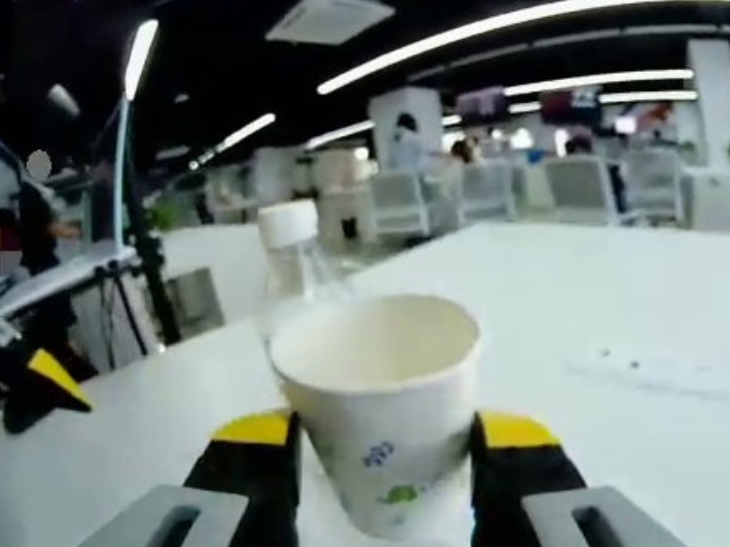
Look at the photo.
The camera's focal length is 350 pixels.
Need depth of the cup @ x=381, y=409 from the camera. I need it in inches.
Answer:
Somewhere near 3.2 inches.
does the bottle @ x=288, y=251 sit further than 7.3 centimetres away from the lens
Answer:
Yes
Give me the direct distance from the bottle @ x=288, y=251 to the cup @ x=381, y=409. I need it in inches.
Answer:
Looks like 4.5 inches.
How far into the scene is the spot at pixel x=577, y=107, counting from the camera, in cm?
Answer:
About 241.9 centimetres.
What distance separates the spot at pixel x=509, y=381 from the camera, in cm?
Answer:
Looks like 27.7 centimetres.
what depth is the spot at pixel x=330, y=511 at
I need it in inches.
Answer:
Looks like 7.2 inches.
